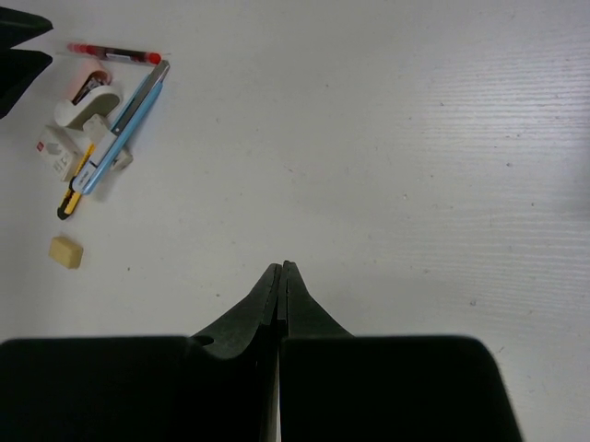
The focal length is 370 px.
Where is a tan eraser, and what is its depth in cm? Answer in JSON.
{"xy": [64, 250], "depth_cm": 36.3}
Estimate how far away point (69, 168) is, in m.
0.351
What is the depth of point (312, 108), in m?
0.270
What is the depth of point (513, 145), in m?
0.222
